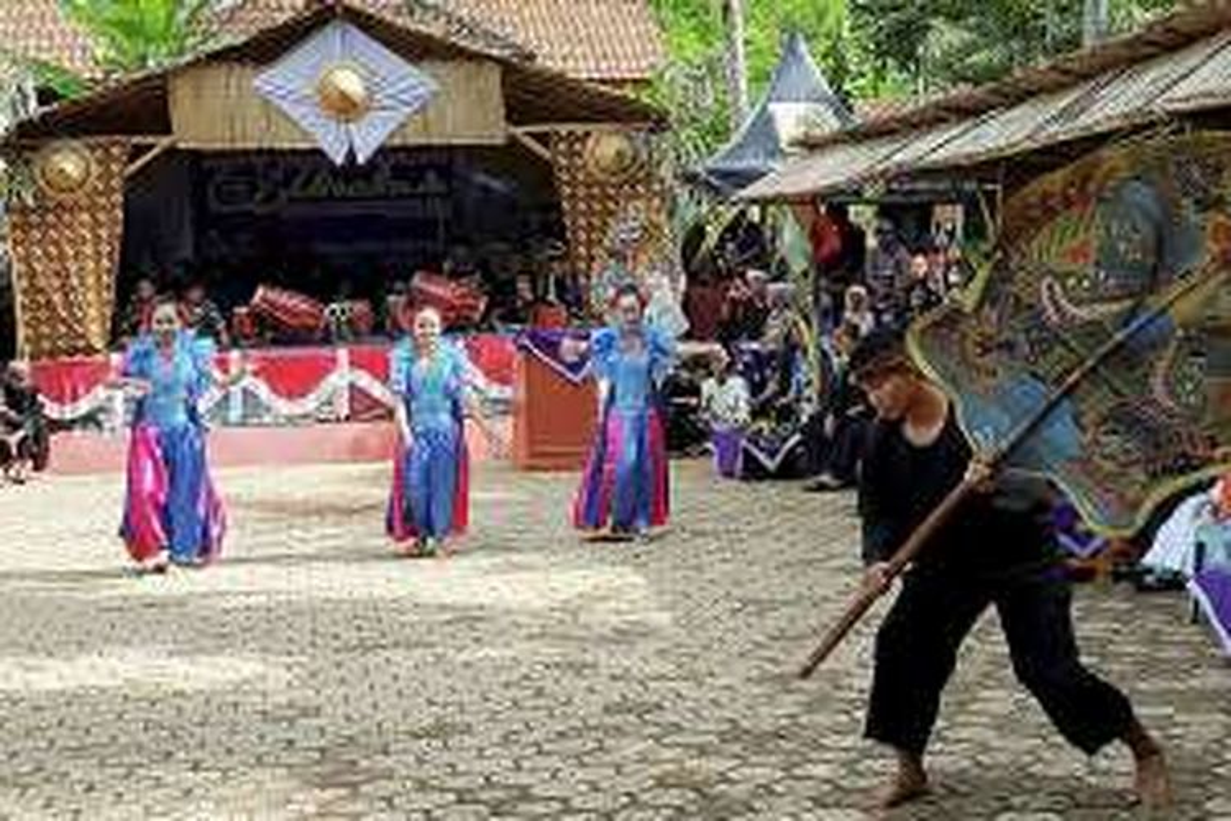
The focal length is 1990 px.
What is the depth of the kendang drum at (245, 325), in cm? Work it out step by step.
Endpoints: (244, 305), (244, 346)
Physical size: about 42.7 cm
Size in pixels = 346 - 305 = 41 px
Distance from the camera = focal length * physical size / size in pixels = 1990 * 42.7 / 41 = 2072.5 cm
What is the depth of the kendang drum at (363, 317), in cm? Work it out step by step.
Endpoints: (364, 298), (362, 336)
Physical size: about 39.5 cm
Size in pixels = sqrt((364 - 362)^2 + (336 - 298)^2) = 38 px
Distance from the camera = focal length * physical size / size in pixels = 1990 * 39.5 / 38 = 2068.6 cm
